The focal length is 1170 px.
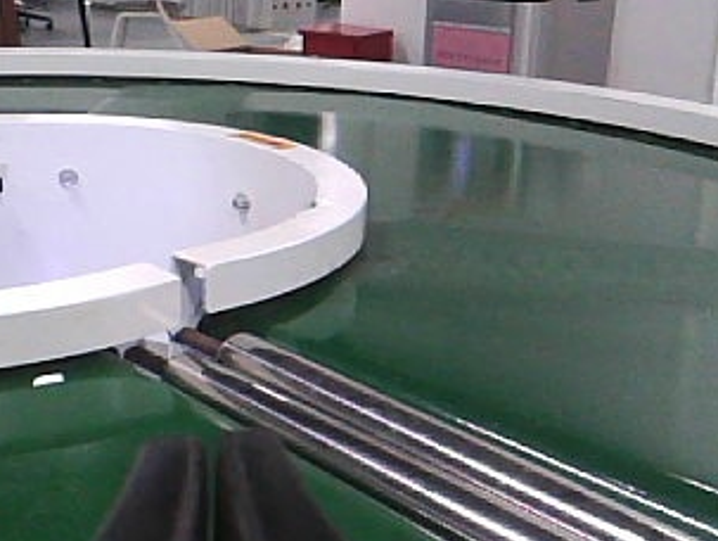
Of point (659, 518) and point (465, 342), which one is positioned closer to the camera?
point (659, 518)

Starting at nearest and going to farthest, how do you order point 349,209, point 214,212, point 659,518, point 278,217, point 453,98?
point 659,518 → point 349,209 → point 278,217 → point 214,212 → point 453,98

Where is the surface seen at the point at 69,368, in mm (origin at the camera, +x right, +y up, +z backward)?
(-162, -56, -648)

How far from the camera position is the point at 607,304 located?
81.4 cm

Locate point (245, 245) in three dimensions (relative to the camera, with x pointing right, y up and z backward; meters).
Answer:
(-0.073, 0.016, -0.754)

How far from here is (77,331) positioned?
647 millimetres

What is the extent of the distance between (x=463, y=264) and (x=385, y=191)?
0.238 meters

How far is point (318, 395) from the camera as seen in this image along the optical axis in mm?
638

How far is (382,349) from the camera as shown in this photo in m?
0.716

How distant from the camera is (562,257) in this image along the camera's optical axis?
0.918m

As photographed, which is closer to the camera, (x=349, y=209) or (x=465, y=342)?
(x=465, y=342)

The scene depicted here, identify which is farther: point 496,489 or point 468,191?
point 468,191

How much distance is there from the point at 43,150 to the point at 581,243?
0.531 metres

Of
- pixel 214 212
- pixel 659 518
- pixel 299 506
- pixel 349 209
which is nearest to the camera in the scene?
pixel 299 506

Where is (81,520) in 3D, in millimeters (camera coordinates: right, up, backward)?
(-119, -108, -499)

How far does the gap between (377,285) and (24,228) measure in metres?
0.474

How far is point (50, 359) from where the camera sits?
2.099 ft

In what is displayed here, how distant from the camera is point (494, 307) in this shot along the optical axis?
798 mm

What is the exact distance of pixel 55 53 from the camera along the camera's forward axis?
5.597 ft

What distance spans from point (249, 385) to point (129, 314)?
84 millimetres

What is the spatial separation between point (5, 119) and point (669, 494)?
80.3 centimetres

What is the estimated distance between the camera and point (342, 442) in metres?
0.587

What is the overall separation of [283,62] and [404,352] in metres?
1.040
